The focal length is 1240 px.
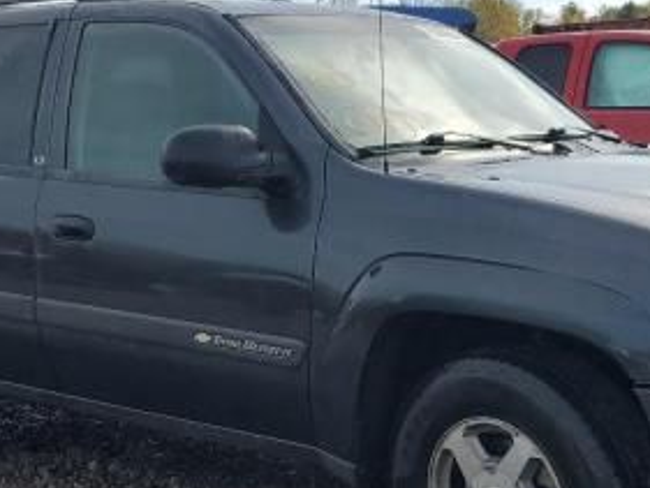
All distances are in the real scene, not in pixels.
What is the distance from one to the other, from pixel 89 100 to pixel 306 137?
1028 millimetres

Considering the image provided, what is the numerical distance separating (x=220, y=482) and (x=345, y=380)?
134 centimetres

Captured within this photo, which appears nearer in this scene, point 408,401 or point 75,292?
point 408,401

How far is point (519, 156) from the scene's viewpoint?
3.85 metres

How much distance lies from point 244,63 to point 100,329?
0.99 meters

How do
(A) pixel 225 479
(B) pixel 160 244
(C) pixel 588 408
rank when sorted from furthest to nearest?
(A) pixel 225 479
(B) pixel 160 244
(C) pixel 588 408

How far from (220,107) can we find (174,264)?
51cm

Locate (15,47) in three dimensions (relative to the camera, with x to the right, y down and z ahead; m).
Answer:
(-1.13, -0.71, 4.62)

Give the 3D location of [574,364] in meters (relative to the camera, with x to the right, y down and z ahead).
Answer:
(0.63, 0.30, 3.08)

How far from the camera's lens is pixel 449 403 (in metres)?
3.20

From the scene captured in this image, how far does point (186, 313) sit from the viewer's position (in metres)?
3.79

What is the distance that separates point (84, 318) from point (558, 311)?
1.77m

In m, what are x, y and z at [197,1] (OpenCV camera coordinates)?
(-0.42, -0.80, 4.19)

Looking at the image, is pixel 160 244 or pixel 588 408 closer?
pixel 588 408

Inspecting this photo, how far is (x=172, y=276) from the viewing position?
12.5ft

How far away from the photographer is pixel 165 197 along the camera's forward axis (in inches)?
153

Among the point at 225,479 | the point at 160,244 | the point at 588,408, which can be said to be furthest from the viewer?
the point at 225,479

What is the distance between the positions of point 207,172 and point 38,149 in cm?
113

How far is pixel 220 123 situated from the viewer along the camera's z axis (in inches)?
152

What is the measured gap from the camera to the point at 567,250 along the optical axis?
3014 mm

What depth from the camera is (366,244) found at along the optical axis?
3.38 m

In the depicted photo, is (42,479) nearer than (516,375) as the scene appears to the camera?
No

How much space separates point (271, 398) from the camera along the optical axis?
11.9ft
